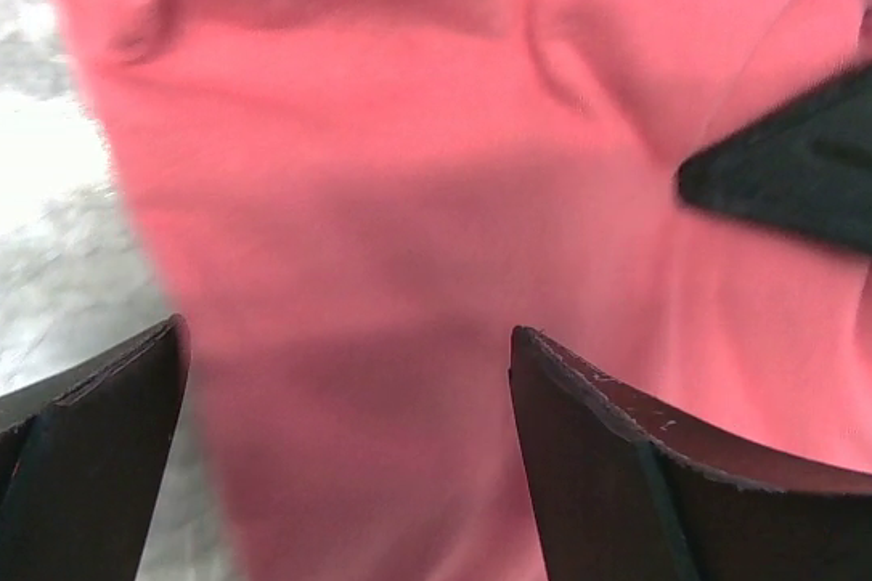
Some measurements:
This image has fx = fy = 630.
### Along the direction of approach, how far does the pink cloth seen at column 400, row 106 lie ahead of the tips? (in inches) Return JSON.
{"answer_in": 1.8}

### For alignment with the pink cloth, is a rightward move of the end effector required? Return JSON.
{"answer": true}

